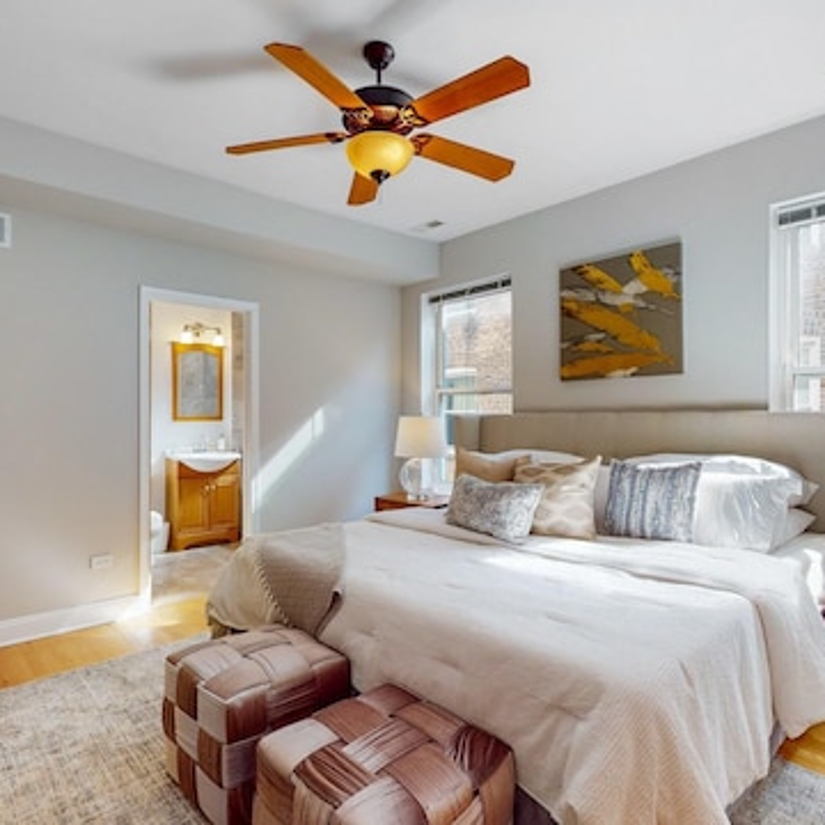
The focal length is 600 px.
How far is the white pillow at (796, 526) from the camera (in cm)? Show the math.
Edges: (794, 507), (775, 550)
Actual span ≈ 21.2 cm
Apparent span = √((794 − 775)² + (550 − 507)²) = 47 px
Depth = focal length × actual span ÷ apparent span = 600 × 21.2 ÷ 47 = 270.6 cm
